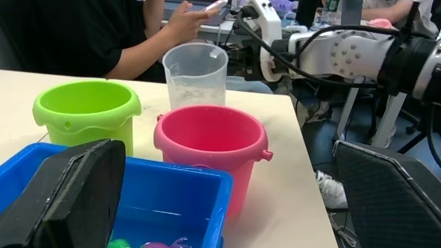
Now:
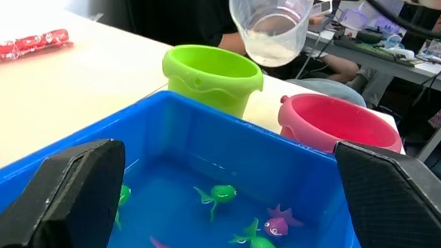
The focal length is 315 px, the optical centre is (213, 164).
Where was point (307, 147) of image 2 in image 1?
[176, 168]
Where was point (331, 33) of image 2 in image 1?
[230, 23]
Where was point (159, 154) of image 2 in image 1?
hidden
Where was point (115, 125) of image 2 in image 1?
out of view
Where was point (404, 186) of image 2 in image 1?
on the gripper
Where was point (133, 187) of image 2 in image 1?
hidden
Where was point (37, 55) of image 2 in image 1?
out of view
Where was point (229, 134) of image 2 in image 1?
hidden
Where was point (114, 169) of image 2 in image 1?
on the gripper
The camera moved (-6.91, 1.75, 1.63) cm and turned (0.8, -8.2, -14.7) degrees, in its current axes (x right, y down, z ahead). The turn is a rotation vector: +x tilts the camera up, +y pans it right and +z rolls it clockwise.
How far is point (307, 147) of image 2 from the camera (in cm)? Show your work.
Match in image 1: (176, 168)
Lens distortion: small
Without the rotation = (176, 168) rotated by (-0.8, 8.2, 14.7) degrees = (220, 169)
Disparity in x = 220 − 307 = -87 px
Pixels from centre = 220 − 213 = 7 px
Depth = (focal length × move right − pixels from centre × move ahead) ÷ disparity = (315 × (-6.91) − 7 × 1.63) ÷ (-87) = (-2176.65 − 11.41) ÷ (-87) = -2188.06 ÷ (-87) = 25.2 cm
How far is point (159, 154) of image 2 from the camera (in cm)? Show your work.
Match in image 1: hidden, so can't triangulate
Depth by eye ≈ 30.4 cm
